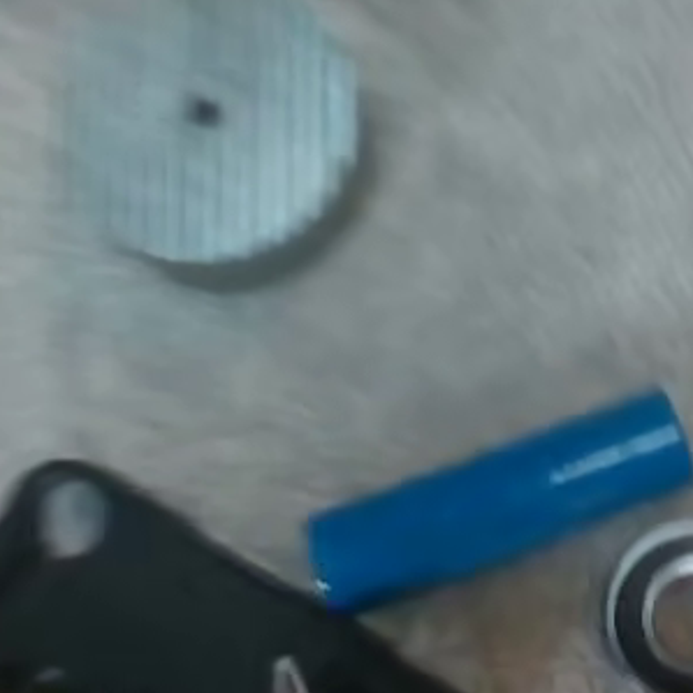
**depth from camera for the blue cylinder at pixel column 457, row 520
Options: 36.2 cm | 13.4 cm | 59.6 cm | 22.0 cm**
22.0 cm

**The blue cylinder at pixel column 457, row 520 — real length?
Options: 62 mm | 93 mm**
62 mm

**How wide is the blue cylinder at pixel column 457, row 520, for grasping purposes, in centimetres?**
1.7 cm

